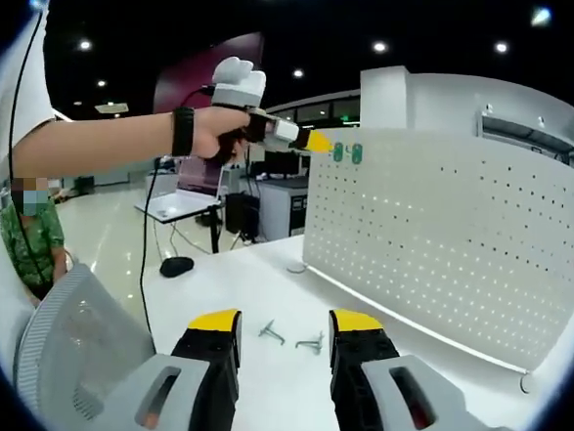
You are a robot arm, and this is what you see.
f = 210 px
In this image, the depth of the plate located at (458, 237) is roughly 26 centimetres.
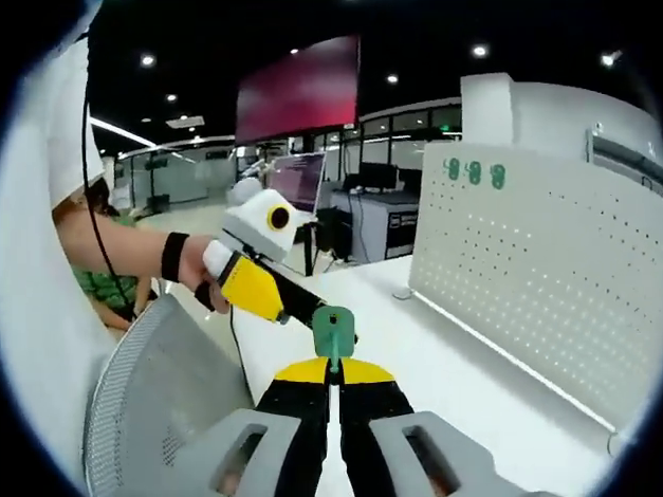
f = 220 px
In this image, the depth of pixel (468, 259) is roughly 38 centimetres.
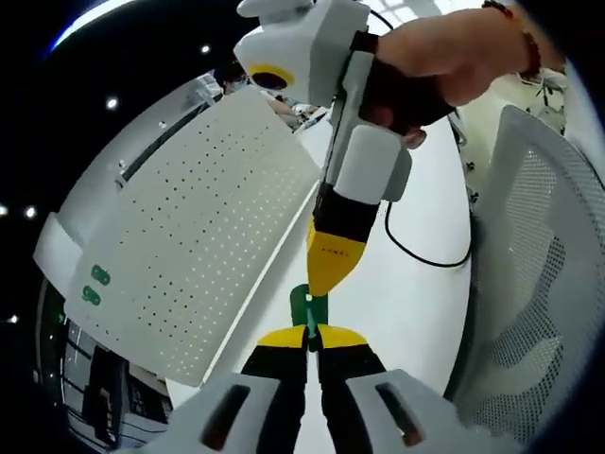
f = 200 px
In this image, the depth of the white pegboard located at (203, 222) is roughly 37 centimetres.
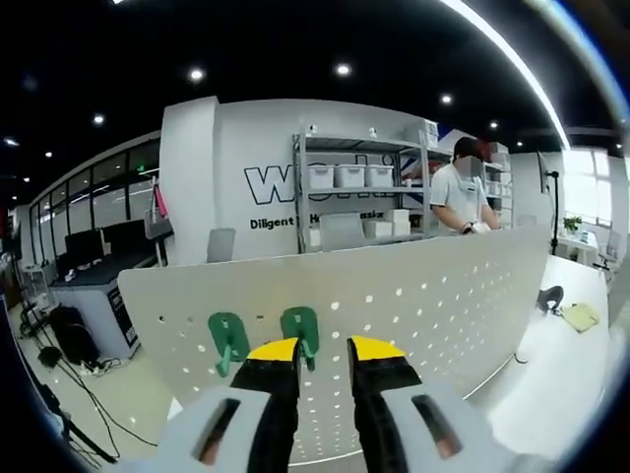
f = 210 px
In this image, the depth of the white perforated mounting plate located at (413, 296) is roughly 15 centimetres.
